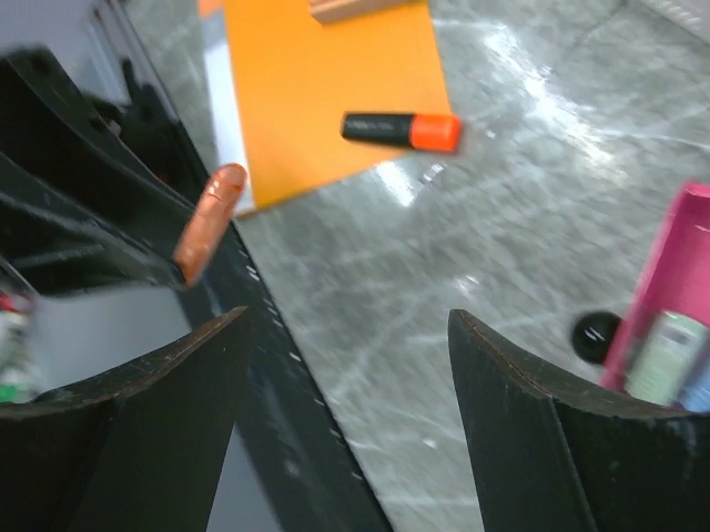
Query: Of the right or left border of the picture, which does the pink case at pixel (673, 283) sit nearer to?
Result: right
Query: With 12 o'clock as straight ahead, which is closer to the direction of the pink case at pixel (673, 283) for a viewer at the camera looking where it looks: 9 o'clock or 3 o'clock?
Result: 3 o'clock
